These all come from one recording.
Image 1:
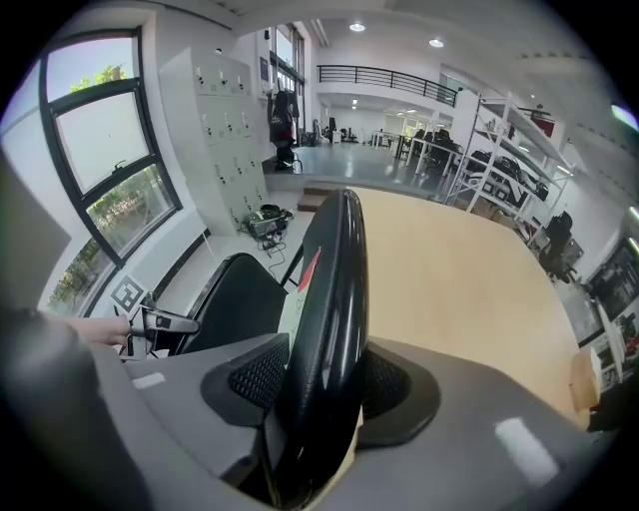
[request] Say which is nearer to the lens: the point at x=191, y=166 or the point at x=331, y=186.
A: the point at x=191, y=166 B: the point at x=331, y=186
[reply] A
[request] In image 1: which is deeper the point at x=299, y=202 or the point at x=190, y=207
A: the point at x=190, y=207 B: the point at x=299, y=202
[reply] B
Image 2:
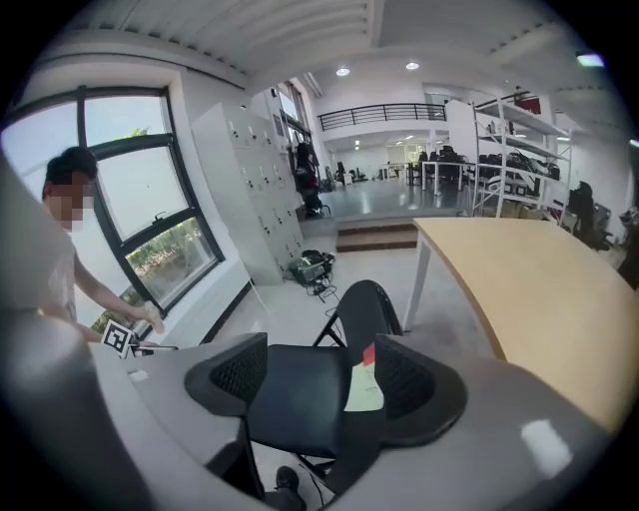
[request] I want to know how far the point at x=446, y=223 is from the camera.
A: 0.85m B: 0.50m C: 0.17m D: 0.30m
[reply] B
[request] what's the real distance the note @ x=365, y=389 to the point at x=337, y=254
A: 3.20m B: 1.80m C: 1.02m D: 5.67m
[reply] B
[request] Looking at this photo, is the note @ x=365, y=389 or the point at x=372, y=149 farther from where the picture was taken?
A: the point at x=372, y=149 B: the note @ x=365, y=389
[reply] A
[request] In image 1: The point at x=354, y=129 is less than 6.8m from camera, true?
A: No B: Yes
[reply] B
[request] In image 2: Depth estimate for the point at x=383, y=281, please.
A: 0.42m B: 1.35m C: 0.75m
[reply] B
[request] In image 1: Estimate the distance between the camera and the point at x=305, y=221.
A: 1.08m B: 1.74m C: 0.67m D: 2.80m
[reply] B
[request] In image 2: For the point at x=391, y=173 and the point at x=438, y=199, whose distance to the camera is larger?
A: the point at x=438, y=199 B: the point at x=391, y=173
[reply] B
